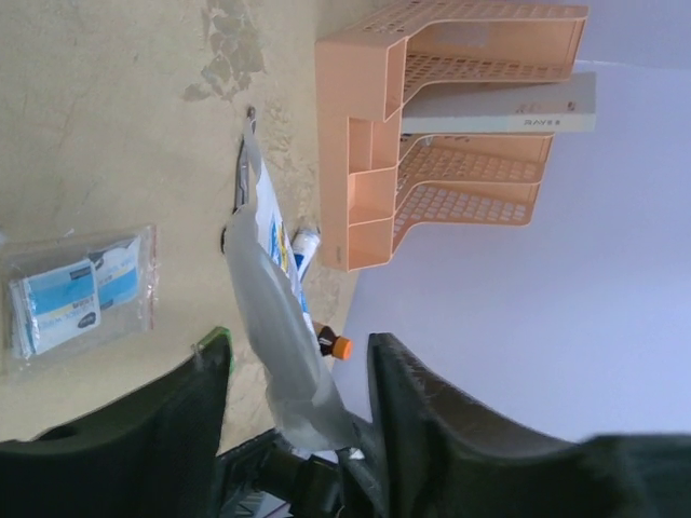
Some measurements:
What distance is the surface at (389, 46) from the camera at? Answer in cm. 50.4 centimetres
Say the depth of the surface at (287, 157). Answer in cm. 53.8 centimetres
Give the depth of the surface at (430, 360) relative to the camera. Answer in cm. 89.6 centimetres
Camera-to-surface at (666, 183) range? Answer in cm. 79.2 centimetres
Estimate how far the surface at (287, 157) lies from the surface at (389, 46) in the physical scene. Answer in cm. 16.3 centimetres
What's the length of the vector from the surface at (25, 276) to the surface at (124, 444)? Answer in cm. 26.1 centimetres
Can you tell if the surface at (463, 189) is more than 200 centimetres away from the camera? Nope
